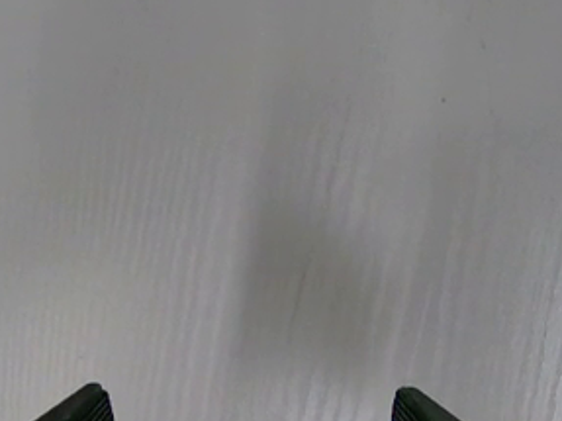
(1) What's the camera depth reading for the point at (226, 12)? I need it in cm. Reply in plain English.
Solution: Around 24.9 centimeters.
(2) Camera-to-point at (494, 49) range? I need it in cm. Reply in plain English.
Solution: 23.6 centimeters or so.
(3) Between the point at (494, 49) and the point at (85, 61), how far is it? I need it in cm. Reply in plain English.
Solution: Roughly 12.9 centimeters in a straight line.
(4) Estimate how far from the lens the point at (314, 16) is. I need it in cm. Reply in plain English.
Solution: I'd estimate 24.5 centimeters.
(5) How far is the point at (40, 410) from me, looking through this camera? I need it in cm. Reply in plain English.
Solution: The point at (40, 410) sits about 26.4 centimeters away.
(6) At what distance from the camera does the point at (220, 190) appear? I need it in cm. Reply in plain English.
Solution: The point at (220, 190) sits about 25.1 centimeters away.
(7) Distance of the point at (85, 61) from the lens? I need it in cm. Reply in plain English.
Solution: Looks like 25.8 centimeters.
